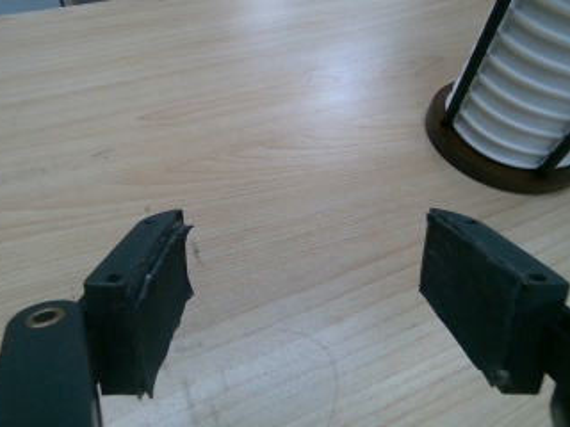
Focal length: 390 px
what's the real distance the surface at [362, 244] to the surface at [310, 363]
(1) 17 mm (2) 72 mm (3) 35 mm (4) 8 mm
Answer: 2
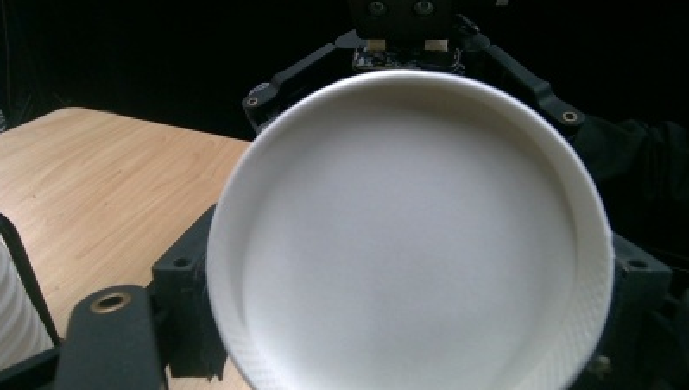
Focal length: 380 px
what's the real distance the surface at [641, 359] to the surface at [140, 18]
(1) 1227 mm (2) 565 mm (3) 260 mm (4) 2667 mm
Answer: 1
